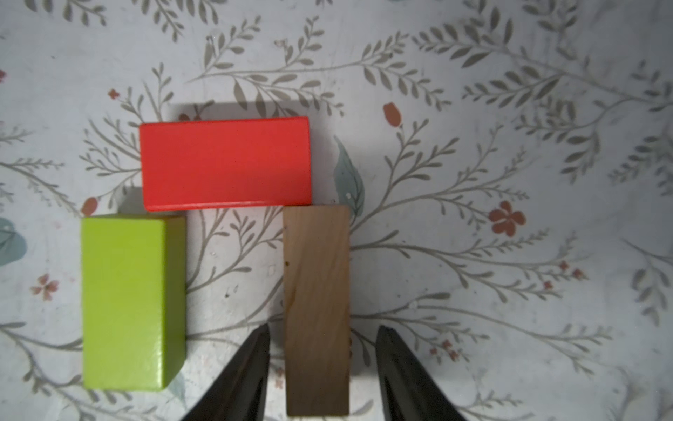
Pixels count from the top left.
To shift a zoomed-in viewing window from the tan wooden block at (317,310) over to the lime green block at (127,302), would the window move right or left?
Left.
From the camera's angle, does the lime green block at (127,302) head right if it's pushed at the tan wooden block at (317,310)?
Yes.
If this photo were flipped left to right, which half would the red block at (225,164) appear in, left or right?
Right.
